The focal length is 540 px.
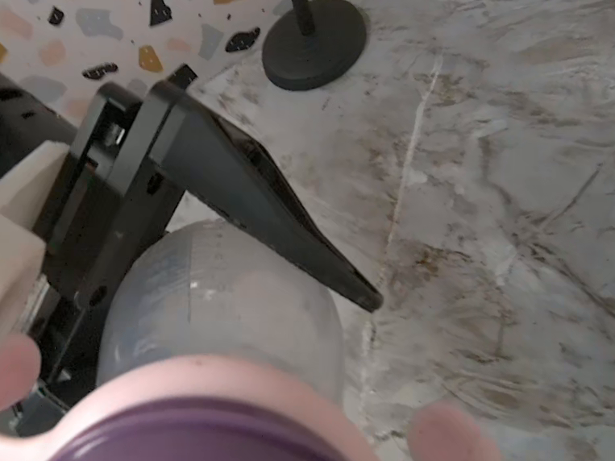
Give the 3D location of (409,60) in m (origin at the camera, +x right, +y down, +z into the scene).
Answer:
(0.095, -0.157, 0.596)

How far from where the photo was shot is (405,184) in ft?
1.722

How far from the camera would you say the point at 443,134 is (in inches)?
21.27

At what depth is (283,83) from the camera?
61.7 cm

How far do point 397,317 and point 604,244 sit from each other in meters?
0.157

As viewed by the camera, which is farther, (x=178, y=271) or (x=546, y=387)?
(x=546, y=387)

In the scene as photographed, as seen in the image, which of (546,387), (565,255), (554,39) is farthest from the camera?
(554,39)

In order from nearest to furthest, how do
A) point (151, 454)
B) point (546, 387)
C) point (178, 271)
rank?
point (151, 454)
point (178, 271)
point (546, 387)

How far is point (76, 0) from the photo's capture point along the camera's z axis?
0.590 metres

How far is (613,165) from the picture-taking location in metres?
0.488

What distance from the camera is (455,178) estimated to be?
1.692 feet

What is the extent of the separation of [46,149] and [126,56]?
21.82 inches

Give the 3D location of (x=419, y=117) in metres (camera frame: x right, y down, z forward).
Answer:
(0.099, -0.097, 0.557)

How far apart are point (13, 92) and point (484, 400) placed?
366mm

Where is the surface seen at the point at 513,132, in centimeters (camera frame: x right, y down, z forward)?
(17.1, -7.6, 52.3)

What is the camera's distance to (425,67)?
1.921 feet

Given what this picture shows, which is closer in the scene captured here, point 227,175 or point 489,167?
point 227,175

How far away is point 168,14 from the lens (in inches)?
25.76

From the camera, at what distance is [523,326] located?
17.30 inches

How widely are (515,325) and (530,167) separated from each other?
13.3 centimetres

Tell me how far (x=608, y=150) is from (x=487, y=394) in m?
0.213

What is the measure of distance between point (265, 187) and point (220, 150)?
18 millimetres

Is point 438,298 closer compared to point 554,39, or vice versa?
point 438,298
